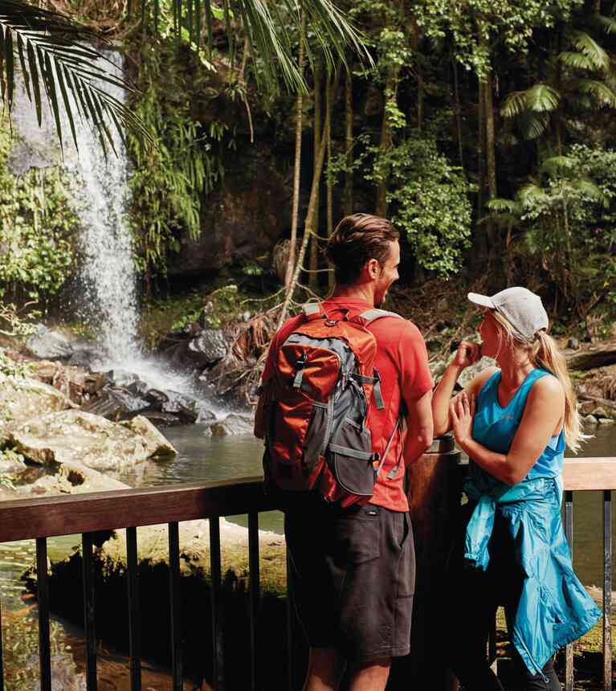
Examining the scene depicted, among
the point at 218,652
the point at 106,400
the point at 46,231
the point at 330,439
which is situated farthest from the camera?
the point at 46,231

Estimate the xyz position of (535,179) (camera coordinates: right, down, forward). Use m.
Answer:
(4.38, -3.20, 16.44)

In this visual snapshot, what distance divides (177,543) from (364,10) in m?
14.8

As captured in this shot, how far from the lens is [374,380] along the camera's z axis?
2.27 metres

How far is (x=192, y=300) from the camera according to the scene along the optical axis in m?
18.8

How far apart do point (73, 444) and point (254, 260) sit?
9.49 meters

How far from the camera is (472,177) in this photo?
723 inches

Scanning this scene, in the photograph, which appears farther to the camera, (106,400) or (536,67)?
(536,67)

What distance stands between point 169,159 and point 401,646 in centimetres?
1569

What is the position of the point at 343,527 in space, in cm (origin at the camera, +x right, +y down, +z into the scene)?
(9, 48, 224)

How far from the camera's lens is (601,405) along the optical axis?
44.3 ft

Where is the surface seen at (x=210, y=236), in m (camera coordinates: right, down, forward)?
(-2.14, -2.39, 18.75)

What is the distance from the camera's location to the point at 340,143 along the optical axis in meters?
18.7

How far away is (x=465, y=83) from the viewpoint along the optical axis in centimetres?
1892

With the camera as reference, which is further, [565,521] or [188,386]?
[188,386]

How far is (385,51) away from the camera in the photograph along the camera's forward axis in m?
15.1

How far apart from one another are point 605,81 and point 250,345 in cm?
856

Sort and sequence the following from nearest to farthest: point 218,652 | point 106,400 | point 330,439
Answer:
point 330,439 → point 218,652 → point 106,400

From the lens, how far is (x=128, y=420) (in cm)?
1177

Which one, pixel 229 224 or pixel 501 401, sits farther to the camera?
pixel 229 224

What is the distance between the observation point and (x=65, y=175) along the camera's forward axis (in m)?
16.6

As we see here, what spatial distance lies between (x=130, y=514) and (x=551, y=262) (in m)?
14.9

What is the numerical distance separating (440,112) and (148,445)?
10893 millimetres
